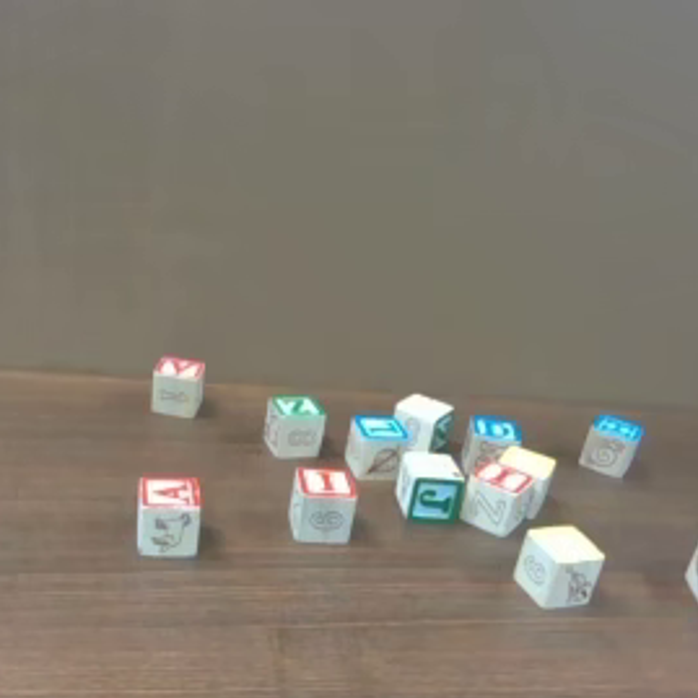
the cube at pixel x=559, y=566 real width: 41 millimeters
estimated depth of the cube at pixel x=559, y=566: 419 millimeters
